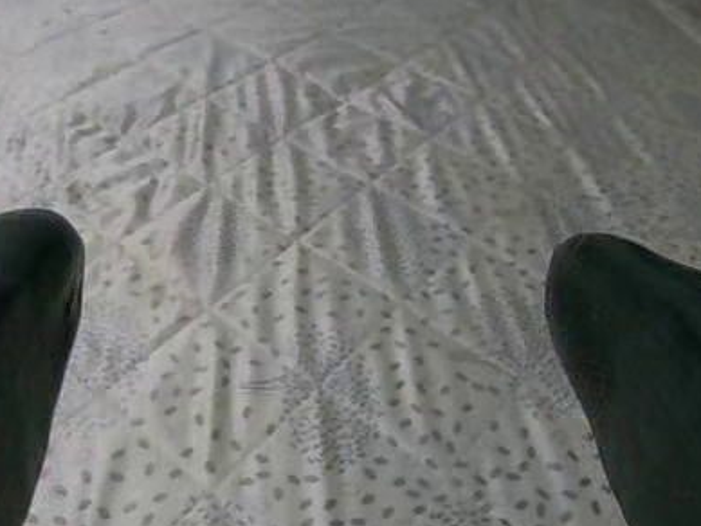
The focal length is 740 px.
Report the depth difference of the spot at pixel [44, 112] with respect to the spot at pixel [58, 499]. (Unit: centimetres) Just the number. -> 22.5
Where along the depth axis is the spot at pixel [13, 341], counting from the camera in centimetres? Just the number. -> 7.3
Which of the spot at pixel [570, 121] and the spot at pixel [424, 199] is at the greater distance from the camera? -> spot at pixel [570, 121]
